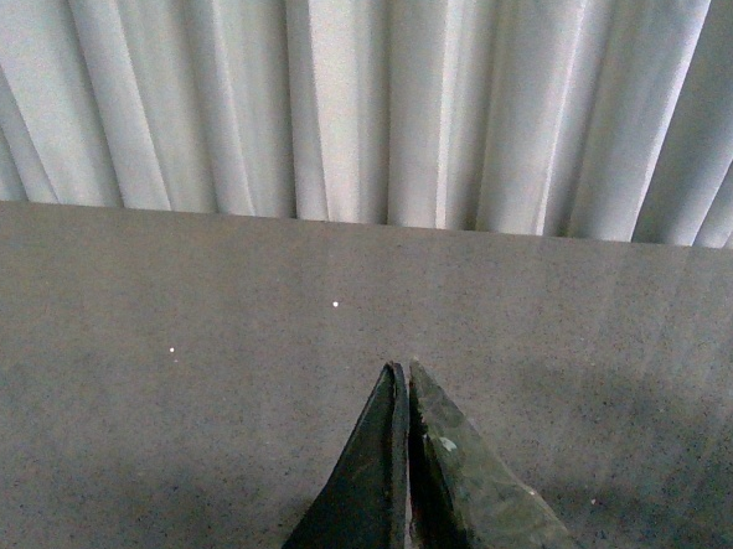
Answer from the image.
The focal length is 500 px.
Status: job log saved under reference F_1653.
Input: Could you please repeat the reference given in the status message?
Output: The reference given is F_1653.
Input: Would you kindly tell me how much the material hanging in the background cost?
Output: Sorry, the photo can't show that.
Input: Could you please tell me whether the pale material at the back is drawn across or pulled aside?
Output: It is drawn across the back of the scene.
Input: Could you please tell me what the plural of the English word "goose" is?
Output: It is "geese".
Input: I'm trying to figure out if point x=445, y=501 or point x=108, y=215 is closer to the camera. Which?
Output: point x=445, y=501
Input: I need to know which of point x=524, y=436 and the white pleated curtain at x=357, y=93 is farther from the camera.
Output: white pleated curtain at x=357, y=93
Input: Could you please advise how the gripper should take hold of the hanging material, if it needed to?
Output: Gently, by a fold, without tugging.
